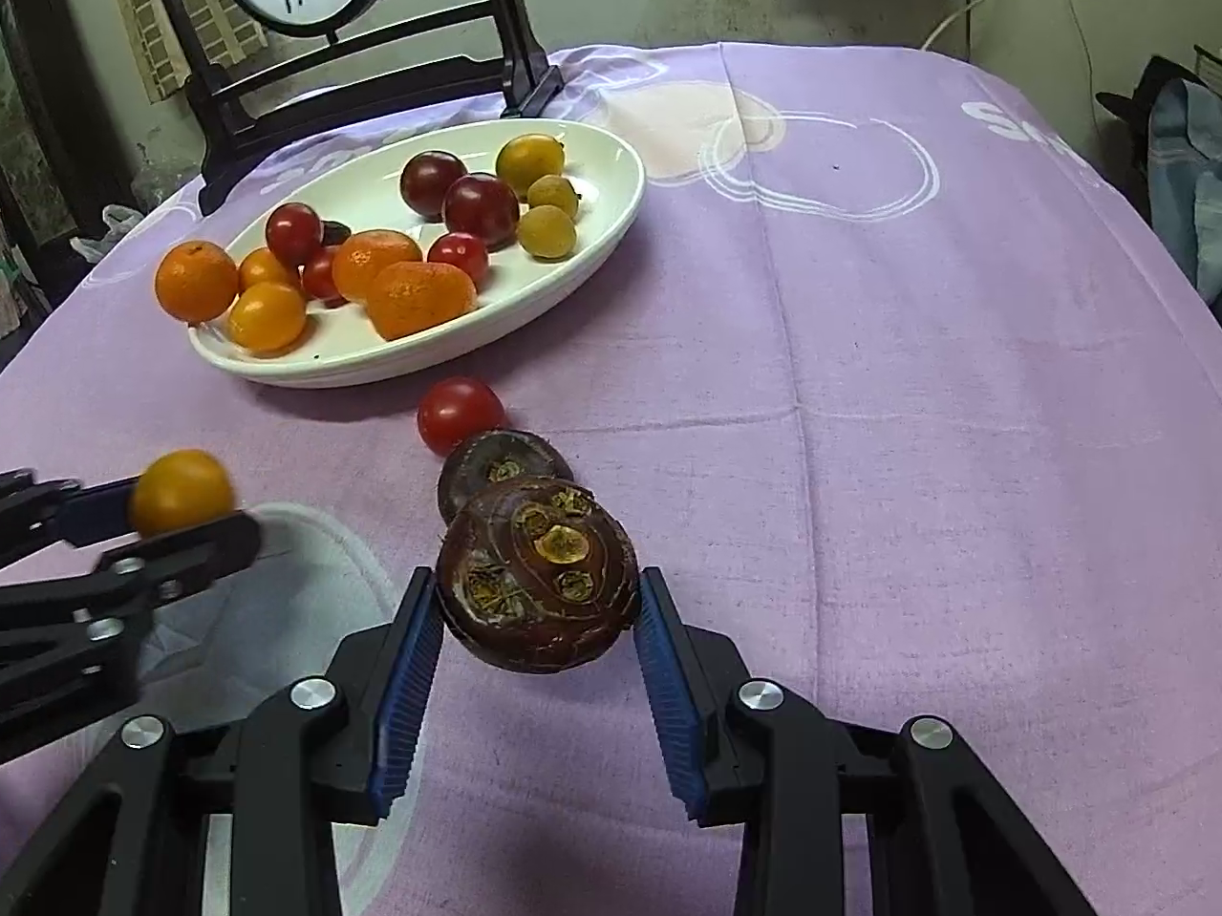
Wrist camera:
Splitting the image down the middle and listing items per half, on which half's list, right or left, does the white plate located at (x=369, y=200) appear?
(A) left
(B) right
Answer:
(A)
With the camera turning rightward, would whatever is at the centre of the current view leave the shot earlier or later than the white plate located at (x=369, y=200)?
(A) earlier
(B) later
Answer:
(B)
